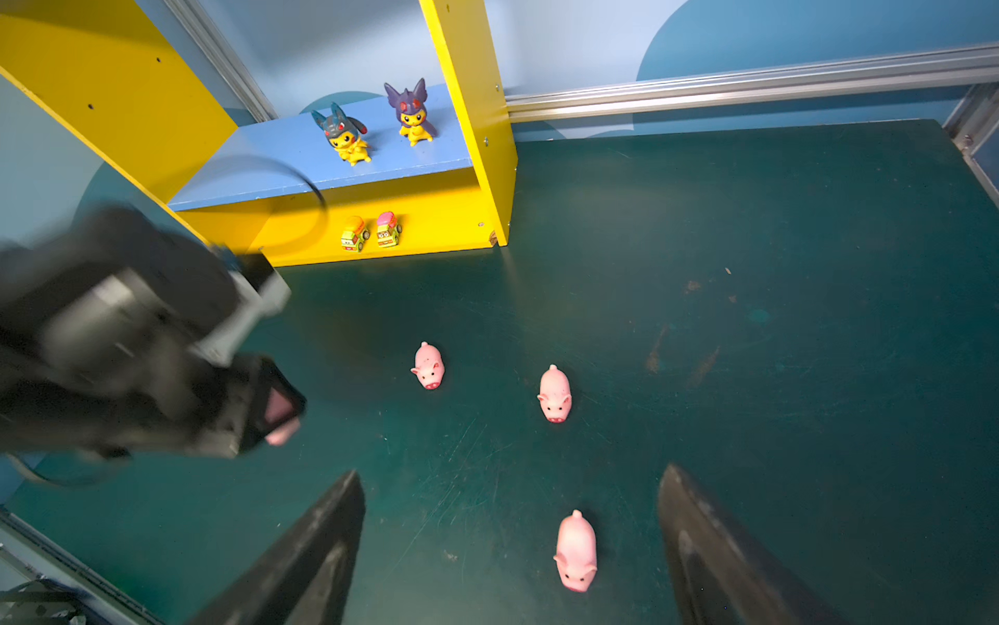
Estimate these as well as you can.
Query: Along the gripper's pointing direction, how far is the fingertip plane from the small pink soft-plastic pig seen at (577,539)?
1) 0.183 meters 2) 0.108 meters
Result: 2
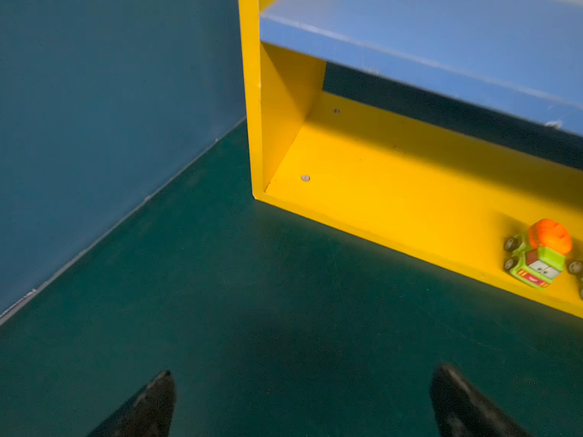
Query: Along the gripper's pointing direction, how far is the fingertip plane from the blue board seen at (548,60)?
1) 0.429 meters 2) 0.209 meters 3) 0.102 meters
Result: 3
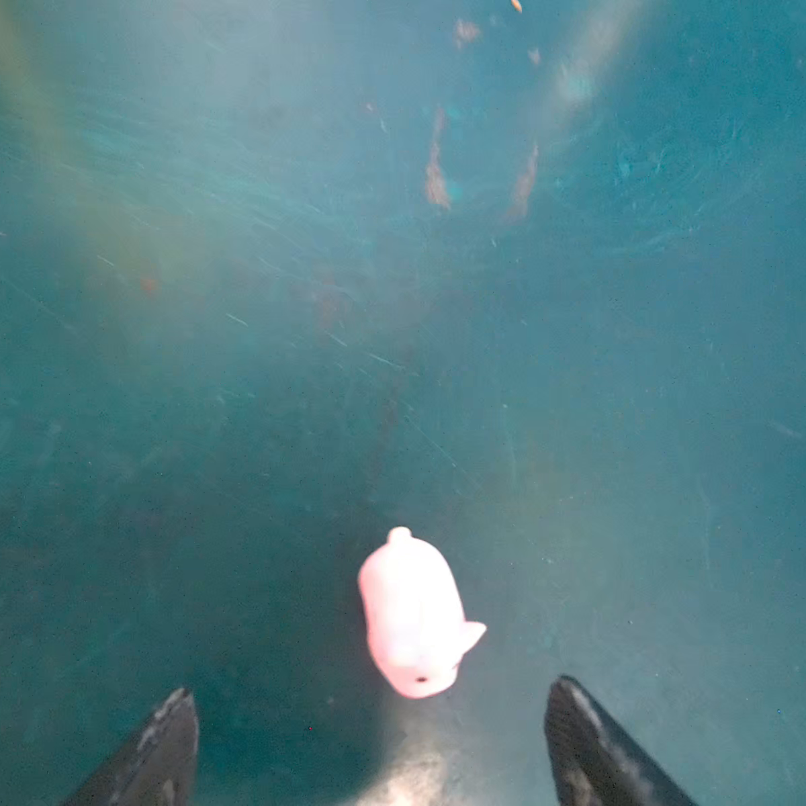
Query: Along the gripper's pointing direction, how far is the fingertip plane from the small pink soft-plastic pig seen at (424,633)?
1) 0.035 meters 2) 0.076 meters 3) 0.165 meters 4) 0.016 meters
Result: 1
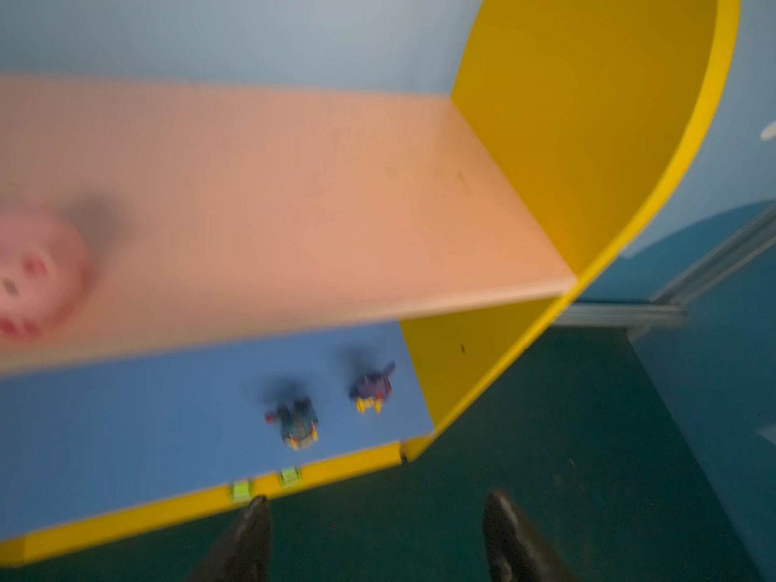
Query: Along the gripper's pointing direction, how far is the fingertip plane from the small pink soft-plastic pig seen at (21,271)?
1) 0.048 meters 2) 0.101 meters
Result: 1
